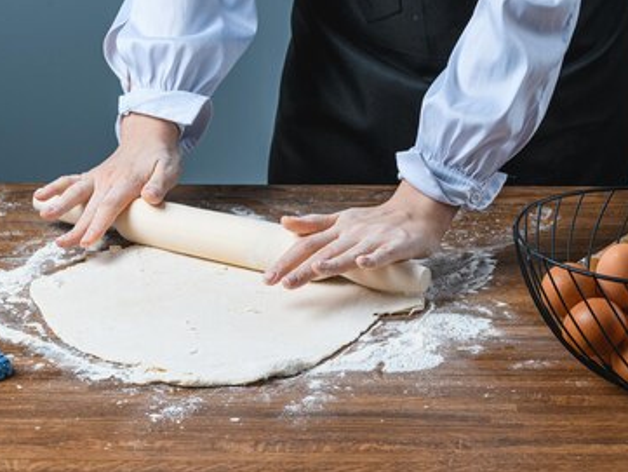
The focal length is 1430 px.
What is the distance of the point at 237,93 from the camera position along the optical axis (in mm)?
2537

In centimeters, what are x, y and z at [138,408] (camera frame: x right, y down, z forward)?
(-13, 13, 107)

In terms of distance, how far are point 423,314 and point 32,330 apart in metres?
0.34

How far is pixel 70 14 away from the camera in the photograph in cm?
246

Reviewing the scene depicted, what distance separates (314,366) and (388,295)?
0.16 meters

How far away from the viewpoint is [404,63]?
170cm

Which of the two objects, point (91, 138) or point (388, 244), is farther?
point (91, 138)

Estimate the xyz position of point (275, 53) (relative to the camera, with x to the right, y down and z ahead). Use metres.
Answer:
(-0.07, -0.32, 2.51)

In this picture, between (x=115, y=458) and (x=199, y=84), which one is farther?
(x=199, y=84)

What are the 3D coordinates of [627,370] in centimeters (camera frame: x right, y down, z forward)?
(23, 10, 108)

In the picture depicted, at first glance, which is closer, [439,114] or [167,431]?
[167,431]

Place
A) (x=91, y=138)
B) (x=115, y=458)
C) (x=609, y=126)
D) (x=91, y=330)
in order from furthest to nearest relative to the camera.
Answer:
(x=91, y=138)
(x=609, y=126)
(x=91, y=330)
(x=115, y=458)

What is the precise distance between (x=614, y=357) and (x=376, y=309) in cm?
25

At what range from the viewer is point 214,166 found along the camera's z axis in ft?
8.50

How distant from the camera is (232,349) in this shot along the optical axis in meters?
1.17

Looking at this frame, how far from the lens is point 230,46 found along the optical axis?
156 centimetres

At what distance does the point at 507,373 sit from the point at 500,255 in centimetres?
25

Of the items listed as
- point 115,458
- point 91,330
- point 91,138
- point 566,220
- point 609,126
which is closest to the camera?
point 115,458

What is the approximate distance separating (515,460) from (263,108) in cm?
160

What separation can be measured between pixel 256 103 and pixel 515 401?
152cm

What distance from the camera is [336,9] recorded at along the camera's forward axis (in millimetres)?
1743

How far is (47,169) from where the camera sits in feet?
8.48

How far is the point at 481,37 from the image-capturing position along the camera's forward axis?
135 cm
